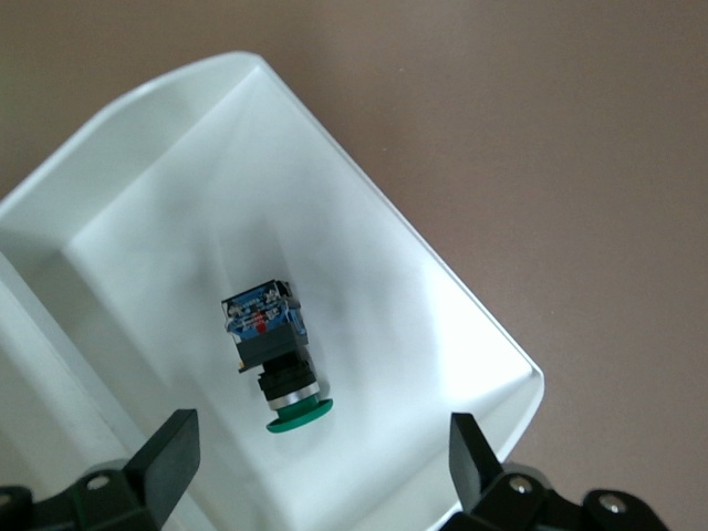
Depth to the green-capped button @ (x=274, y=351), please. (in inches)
around 9.0 inches
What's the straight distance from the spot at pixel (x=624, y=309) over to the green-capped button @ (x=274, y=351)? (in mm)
around 253 millimetres
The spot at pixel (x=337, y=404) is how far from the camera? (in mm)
around 255 millimetres
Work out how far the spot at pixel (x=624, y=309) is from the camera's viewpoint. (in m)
around 0.310 metres
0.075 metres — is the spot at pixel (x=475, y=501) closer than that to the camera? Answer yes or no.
no
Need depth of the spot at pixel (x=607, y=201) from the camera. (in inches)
around 12.3 inches
